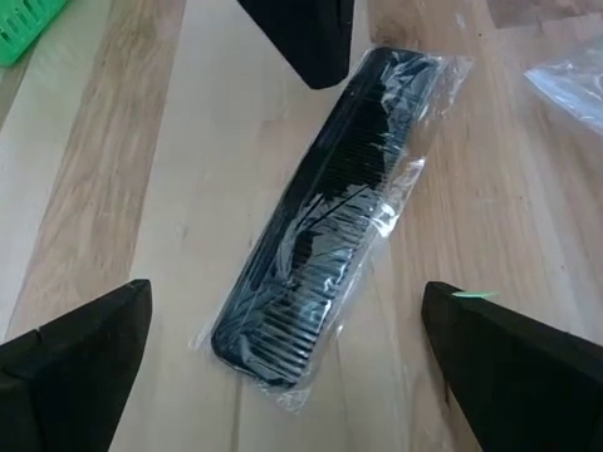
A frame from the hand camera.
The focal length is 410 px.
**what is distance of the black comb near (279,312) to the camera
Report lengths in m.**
roughly 0.12 meters

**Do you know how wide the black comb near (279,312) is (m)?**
roughly 0.03 meters

